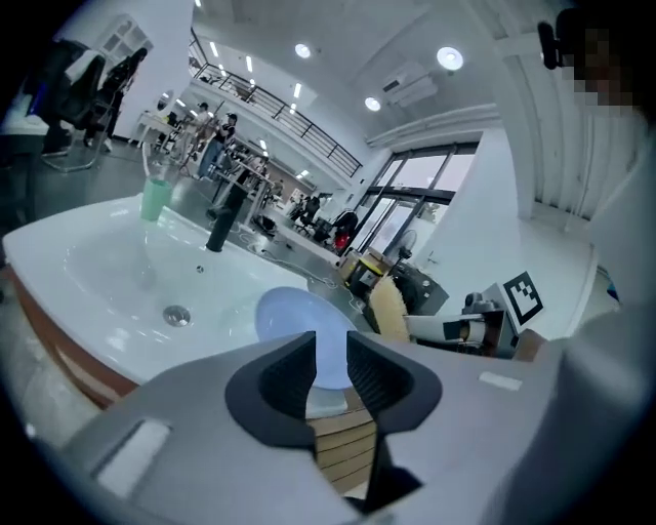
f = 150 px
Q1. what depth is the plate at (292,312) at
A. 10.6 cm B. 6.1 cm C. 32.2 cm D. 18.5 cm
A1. C

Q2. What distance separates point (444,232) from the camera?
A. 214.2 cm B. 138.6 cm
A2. A

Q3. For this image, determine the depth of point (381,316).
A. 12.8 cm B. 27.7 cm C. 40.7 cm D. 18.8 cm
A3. D

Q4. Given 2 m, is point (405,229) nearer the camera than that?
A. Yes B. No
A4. B

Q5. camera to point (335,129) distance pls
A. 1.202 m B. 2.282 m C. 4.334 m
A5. C

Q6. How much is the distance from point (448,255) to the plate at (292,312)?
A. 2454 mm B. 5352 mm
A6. A

